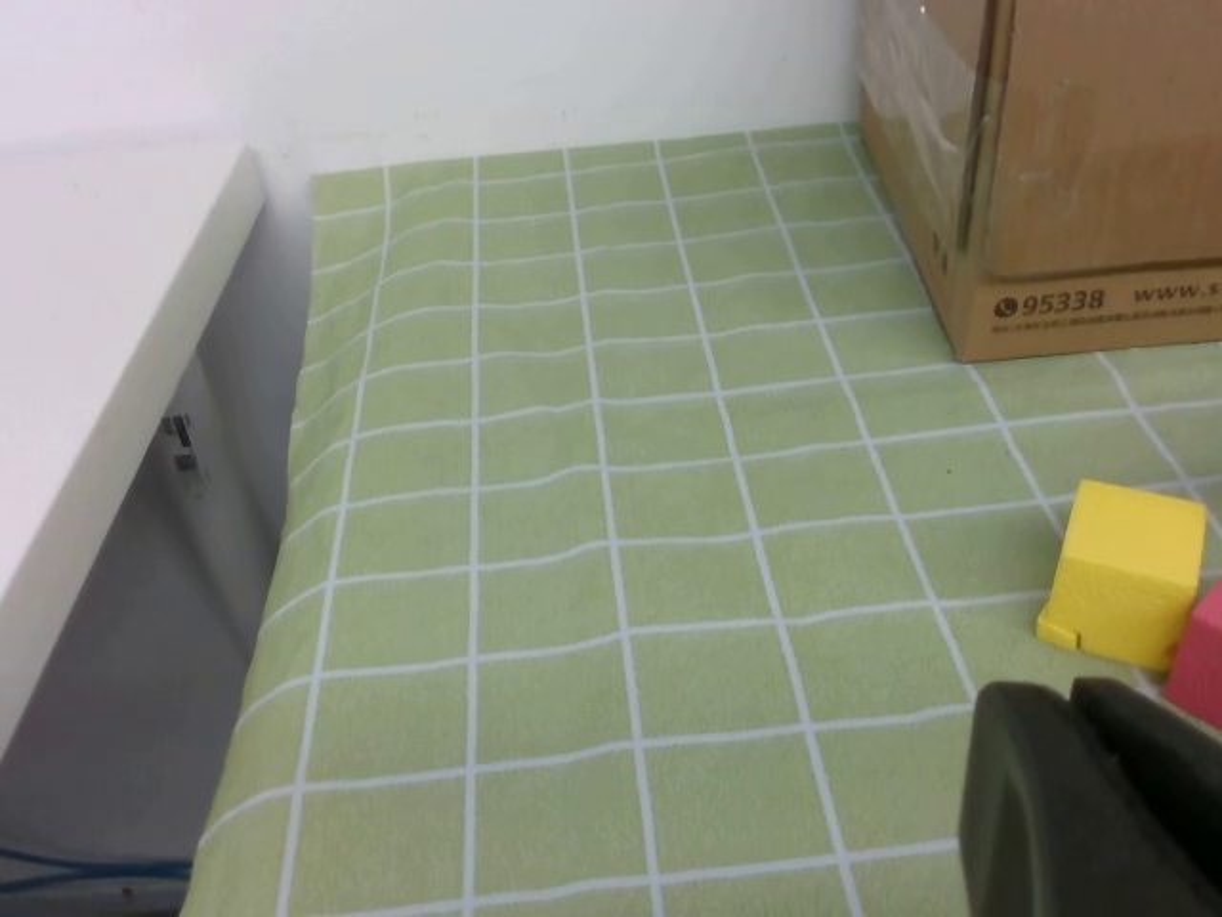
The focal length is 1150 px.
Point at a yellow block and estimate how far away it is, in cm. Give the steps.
Pixel: (1127, 597)
Endpoints: (1103, 655), (1152, 492)
Size in pixels = √((1152 − 1103)² + (655 − 492)²) = 170 px
Real size ≈ 4.9 cm
Distance = focal length × real size ÷ size in pixels = 1150 × 4.9 ÷ 170 = 33.1 cm
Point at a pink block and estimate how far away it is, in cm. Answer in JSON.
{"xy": [1200, 654], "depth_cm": 30.8}
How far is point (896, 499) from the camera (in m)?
0.395
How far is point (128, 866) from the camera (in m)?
0.688
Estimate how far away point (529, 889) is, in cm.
29.7
